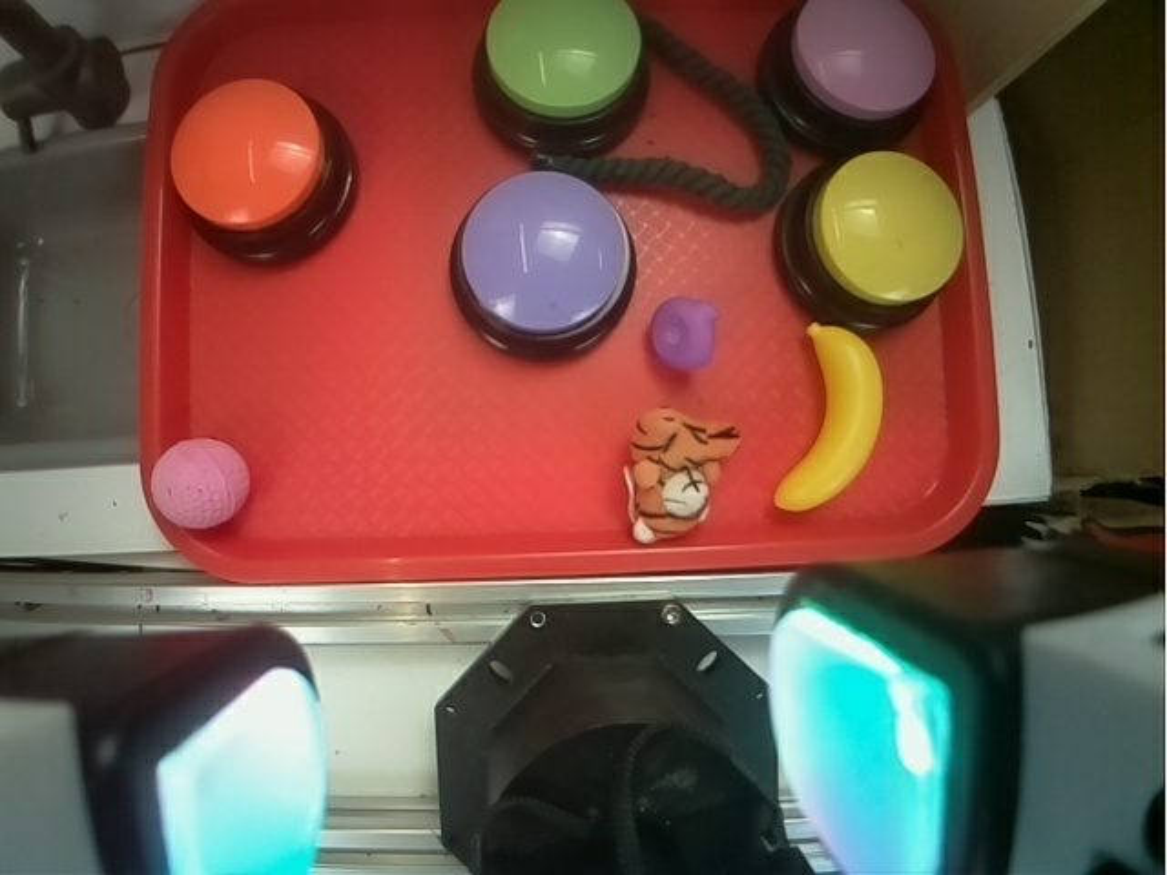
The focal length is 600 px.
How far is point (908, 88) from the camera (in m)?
0.264
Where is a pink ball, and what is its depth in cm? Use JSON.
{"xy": [199, 482], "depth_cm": 26.2}
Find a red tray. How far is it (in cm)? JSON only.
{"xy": [363, 456], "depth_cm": 29.0}
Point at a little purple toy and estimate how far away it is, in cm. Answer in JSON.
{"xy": [686, 334], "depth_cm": 26.4}
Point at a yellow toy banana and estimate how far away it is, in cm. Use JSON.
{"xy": [836, 418], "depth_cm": 27.5}
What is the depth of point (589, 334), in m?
0.274
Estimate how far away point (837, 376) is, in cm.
27.6
